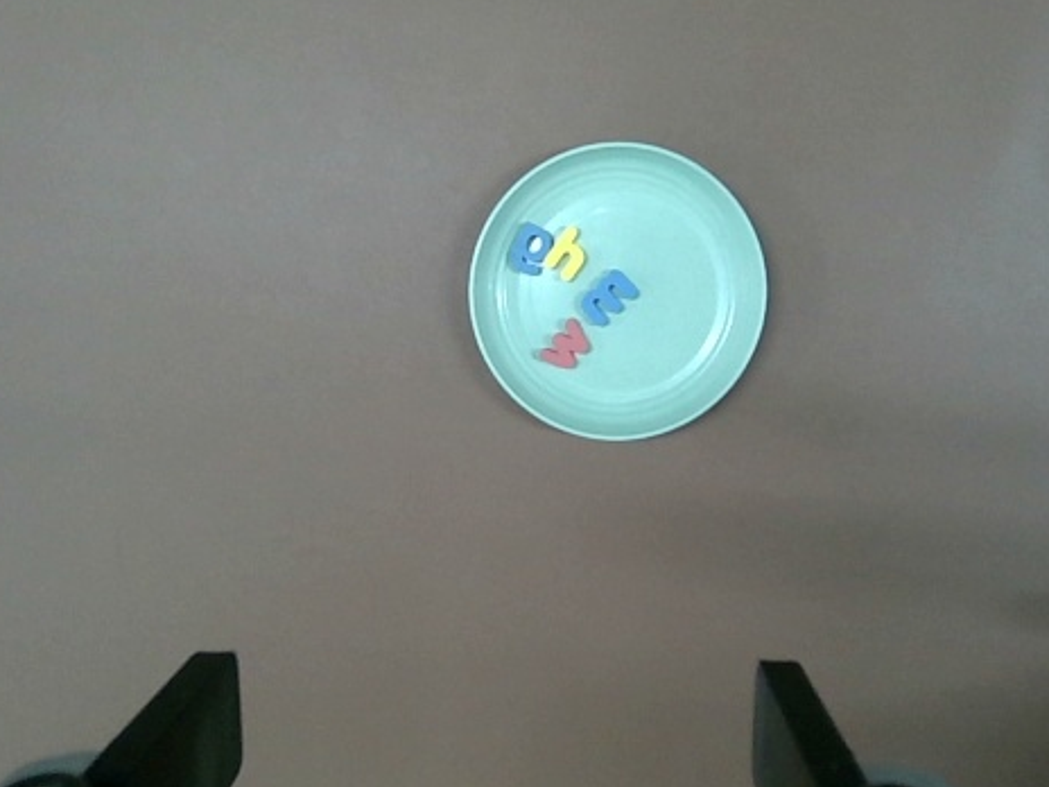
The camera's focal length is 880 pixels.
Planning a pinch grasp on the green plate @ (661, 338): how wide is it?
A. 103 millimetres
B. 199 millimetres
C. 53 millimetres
B

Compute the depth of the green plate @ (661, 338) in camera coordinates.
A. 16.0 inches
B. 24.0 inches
B

